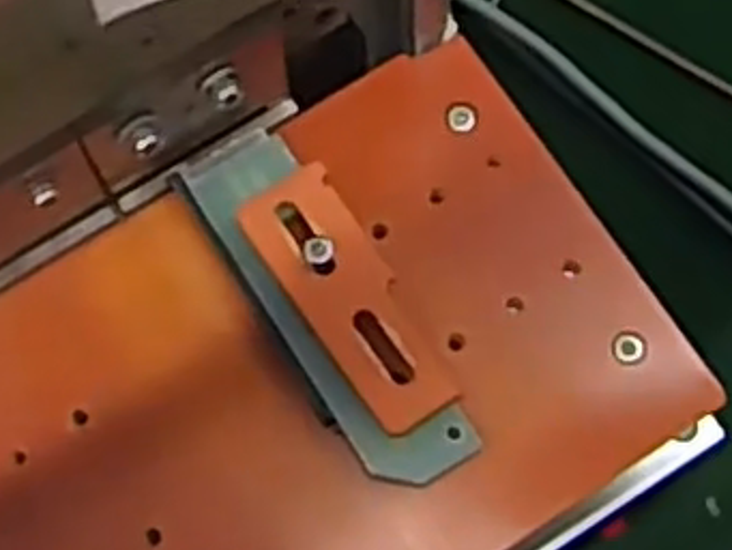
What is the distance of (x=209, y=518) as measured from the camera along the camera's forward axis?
36.0 centimetres

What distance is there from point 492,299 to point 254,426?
0.252ft

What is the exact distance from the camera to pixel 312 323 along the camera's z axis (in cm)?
36.1

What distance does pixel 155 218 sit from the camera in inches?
14.99

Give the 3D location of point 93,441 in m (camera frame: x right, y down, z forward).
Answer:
(-0.076, 0.046, 0.363)

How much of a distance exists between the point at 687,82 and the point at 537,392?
0.19m

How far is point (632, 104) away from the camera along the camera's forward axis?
505 mm

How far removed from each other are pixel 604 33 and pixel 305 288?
0.21 m

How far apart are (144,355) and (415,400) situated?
0.256ft

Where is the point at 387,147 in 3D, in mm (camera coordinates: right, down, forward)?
(6, -37, 388)

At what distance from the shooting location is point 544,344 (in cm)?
36.9

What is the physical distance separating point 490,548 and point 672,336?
0.260ft

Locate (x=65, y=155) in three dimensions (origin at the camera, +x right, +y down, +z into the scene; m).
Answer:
(-0.079, -0.031, 0.348)

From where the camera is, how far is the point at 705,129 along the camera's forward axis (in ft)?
1.64

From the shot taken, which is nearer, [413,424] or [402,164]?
[413,424]

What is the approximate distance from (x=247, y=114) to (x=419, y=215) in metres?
0.06

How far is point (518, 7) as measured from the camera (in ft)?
1.71

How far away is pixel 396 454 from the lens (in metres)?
0.35

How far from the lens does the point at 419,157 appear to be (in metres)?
0.39
